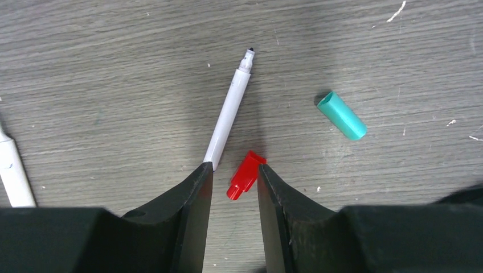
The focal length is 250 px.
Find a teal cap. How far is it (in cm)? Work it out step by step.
Location: (342, 116)
Edges: (334, 125), (351, 109)
Apparent size = √((351 - 334)² + (125 - 109)²) = 23 px
Actual size ≈ 1.3 cm
Depth = focal length · actual size / apparent size = 250 · 1.3 / 23 = 14.1 cm
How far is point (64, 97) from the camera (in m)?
0.165
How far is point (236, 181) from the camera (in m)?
0.162
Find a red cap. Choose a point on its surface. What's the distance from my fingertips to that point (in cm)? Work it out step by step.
Where the fingertips would meet: pixel (233, 169), depth ≈ 14.9 cm
Red cap: pixel (243, 176), depth ≈ 16.1 cm
Ahead = object depth - fingertip depth = 16.1 - 14.9 = 1.2 cm
Right of the fingertips ≈ 0.6 cm
Down from the fingertips ≈ 0.6 cm
Total distance = √(ahead² + right² + down²) = √(1.2² + 0.6² + 0.6²) = 1.5 cm
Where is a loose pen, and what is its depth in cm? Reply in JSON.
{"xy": [228, 116], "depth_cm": 15.0}
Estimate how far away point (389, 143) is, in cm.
15.1
